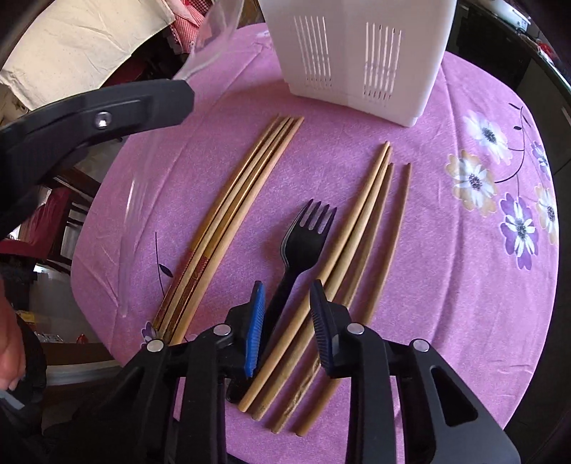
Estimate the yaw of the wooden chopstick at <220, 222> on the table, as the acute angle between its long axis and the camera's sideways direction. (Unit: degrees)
62

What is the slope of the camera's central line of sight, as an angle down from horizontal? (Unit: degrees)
70

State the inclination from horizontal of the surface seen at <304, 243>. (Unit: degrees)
4

